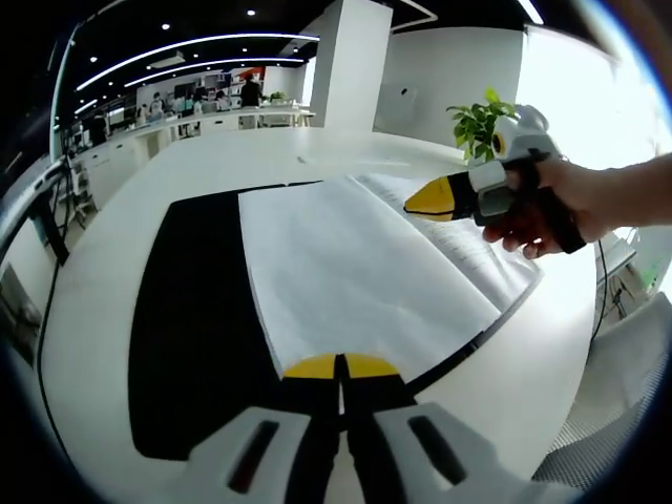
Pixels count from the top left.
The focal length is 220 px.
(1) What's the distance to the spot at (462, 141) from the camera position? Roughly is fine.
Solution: 73 centimetres
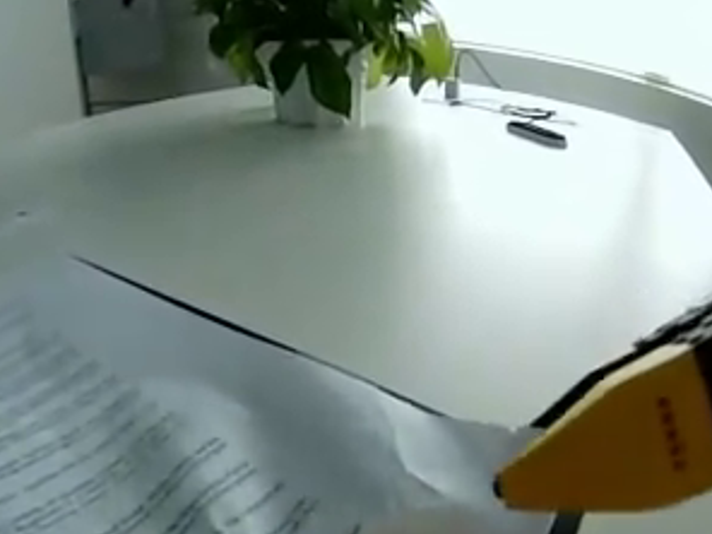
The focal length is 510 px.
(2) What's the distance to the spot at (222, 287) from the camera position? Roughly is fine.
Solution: 27 centimetres
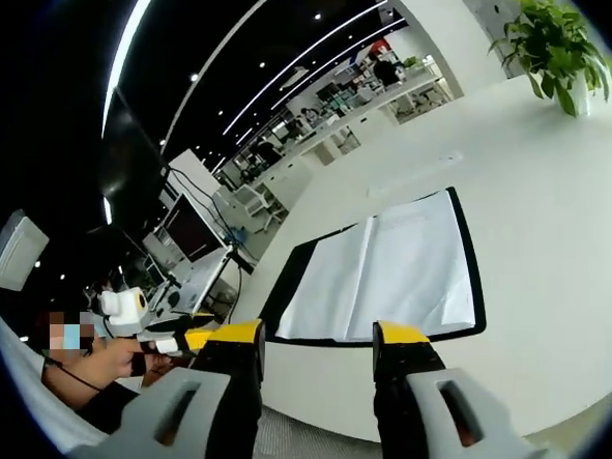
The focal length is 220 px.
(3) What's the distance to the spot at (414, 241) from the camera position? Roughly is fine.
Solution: 35 centimetres
